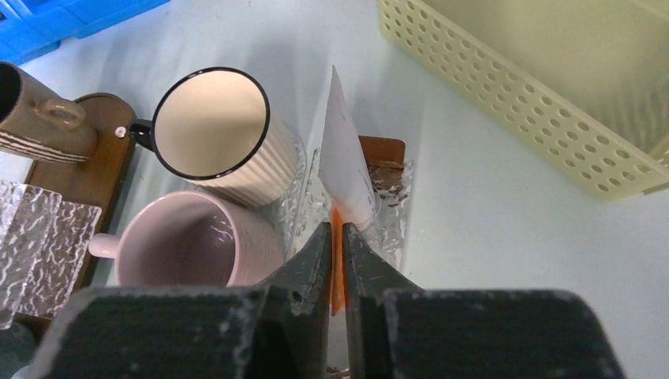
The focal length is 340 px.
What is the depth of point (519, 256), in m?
0.27
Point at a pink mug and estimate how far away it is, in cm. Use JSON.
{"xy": [193, 241], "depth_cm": 28.8}
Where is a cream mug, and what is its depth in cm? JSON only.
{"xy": [214, 134], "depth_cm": 28.4}
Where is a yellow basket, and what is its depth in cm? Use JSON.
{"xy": [558, 63], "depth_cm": 31.7}
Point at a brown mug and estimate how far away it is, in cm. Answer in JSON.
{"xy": [47, 133], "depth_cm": 27.6}
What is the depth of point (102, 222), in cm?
30.8
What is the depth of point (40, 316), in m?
0.28
